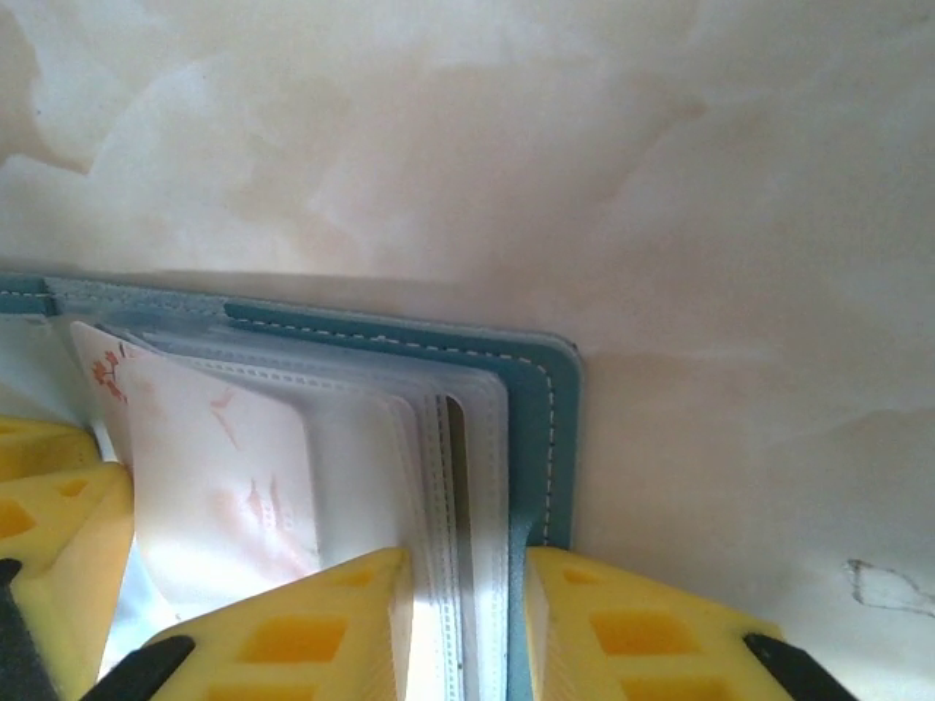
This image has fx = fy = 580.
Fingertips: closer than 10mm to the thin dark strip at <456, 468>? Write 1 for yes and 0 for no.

0

